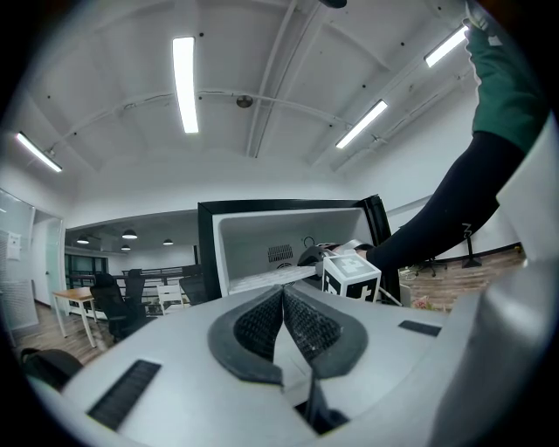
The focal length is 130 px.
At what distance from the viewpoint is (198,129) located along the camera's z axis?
134.9 cm

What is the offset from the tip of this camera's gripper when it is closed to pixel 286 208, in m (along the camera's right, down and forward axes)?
(0.002, -0.080, 0.127)

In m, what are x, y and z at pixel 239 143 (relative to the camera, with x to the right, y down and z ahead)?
(-0.898, -1.761, 2.586)

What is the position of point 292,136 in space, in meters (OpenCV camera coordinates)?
(0.260, -1.910, 2.593)

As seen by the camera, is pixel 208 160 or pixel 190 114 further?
pixel 208 160

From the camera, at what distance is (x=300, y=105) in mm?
1526

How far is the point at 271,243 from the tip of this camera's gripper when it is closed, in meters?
0.31

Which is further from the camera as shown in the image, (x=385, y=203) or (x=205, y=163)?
(x=385, y=203)

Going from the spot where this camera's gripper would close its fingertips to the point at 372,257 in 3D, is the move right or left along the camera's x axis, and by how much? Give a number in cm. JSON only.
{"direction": "right", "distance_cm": 16.1}

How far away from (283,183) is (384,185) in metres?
2.58

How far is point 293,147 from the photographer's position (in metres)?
2.94

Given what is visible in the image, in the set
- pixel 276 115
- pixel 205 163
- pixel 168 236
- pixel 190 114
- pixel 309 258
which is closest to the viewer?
pixel 309 258

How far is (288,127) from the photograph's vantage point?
233.3 centimetres

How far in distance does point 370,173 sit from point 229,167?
11.748 feet

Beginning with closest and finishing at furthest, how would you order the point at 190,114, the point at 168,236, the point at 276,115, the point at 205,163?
the point at 190,114 → the point at 276,115 → the point at 205,163 → the point at 168,236

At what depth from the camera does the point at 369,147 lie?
2587mm

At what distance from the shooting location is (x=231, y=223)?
213 mm

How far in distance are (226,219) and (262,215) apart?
2.27 inches

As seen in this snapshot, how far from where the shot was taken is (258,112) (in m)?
1.86

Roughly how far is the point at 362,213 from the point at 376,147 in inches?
149.27

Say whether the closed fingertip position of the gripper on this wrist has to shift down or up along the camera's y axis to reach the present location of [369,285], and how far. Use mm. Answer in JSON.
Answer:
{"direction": "down", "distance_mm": 36}

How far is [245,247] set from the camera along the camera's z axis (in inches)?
15.24

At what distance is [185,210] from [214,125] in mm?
1711

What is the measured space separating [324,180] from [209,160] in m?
2.99

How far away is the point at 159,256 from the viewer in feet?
8.29

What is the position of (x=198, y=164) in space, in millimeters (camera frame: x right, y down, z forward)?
(-1696, -1217, 2348)

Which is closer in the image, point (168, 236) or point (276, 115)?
point (276, 115)
